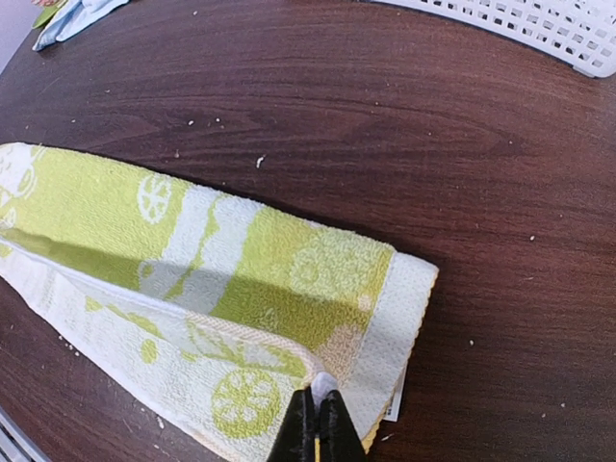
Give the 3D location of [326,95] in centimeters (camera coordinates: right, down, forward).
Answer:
(0.8, -8.1, 18.7)

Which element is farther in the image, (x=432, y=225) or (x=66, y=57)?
(x=66, y=57)

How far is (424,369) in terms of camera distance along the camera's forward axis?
13.1 centimetres

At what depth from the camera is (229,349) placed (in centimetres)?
13.7

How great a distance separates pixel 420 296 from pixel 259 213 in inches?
3.34

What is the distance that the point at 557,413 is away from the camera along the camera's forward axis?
0.108 metres

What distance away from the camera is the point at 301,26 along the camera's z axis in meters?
0.214

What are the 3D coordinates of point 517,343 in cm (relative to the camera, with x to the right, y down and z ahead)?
(9.5, 5.3, 12.4)

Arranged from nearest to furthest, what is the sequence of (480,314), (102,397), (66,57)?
(480,314), (102,397), (66,57)

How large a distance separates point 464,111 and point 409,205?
0.069m

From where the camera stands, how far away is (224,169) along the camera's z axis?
0.185m

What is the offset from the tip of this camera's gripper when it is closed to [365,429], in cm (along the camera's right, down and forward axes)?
(2.1, 3.1, 2.8)

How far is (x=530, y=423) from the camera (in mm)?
110

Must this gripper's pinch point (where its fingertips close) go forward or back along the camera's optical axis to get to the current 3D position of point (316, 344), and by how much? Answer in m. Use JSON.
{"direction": "forward", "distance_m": 0.042}

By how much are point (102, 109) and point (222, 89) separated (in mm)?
132

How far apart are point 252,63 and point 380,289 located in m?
0.178

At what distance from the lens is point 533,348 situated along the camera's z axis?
4.78 inches

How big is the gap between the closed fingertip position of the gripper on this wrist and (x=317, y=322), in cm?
4.7

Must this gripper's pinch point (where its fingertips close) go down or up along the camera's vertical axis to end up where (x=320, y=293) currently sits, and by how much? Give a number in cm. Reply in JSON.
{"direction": "up", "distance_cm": 2.7}

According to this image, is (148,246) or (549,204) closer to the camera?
(549,204)

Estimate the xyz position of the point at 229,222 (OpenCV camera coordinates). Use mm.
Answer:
(-42, -3, 162)

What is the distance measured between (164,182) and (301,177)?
0.084 meters

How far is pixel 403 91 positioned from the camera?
0.581 ft

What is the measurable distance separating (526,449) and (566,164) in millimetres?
152

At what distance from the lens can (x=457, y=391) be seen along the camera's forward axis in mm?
124

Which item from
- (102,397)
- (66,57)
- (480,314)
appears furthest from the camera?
(66,57)

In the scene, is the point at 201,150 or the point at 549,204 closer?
the point at 549,204
